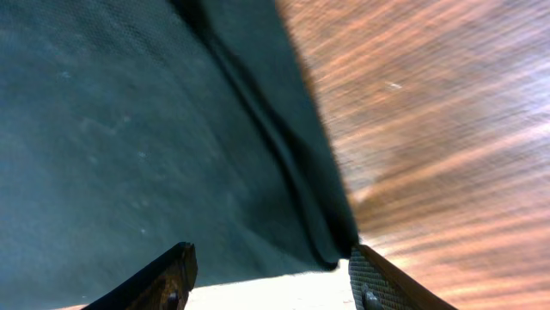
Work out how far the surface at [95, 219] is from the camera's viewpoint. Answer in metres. 0.135 m
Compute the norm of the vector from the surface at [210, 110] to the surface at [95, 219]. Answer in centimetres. 8.9 cm
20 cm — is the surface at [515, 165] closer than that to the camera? Yes
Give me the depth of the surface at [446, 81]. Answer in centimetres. 7.2 cm
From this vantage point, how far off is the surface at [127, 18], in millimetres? 88 mm
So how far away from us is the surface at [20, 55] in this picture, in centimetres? 10.6 cm
